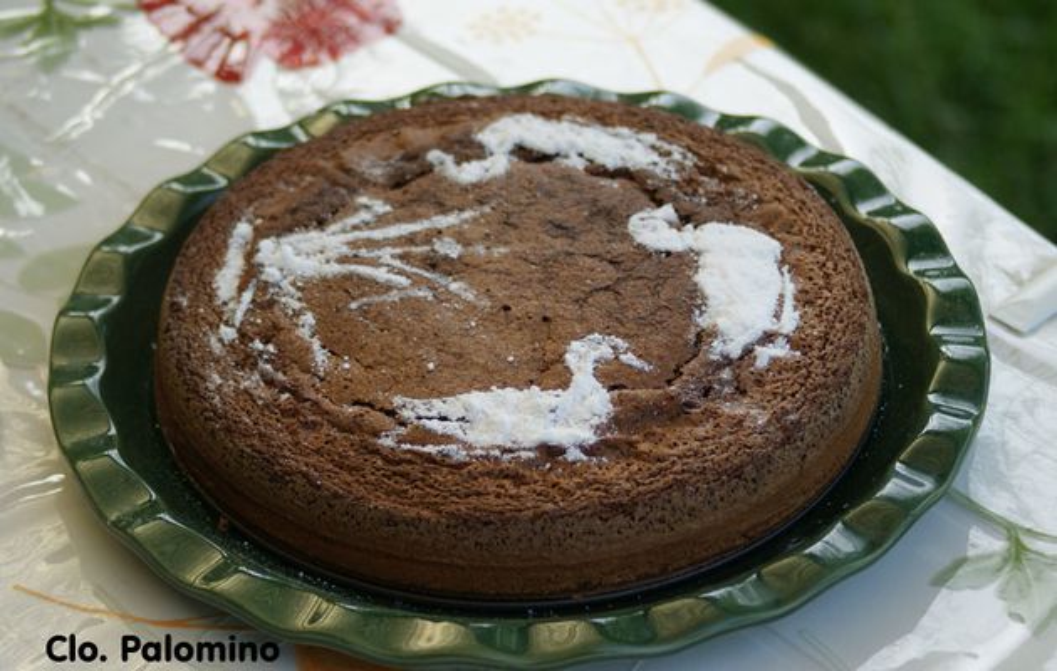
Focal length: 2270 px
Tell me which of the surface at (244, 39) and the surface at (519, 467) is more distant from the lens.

the surface at (244, 39)

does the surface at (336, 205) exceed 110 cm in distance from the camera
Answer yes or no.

no

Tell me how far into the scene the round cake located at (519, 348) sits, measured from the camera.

75.0 cm

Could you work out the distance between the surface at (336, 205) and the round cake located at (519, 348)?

11.0 cm

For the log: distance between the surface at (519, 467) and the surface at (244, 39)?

34.7 cm

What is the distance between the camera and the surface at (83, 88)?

96.2 cm

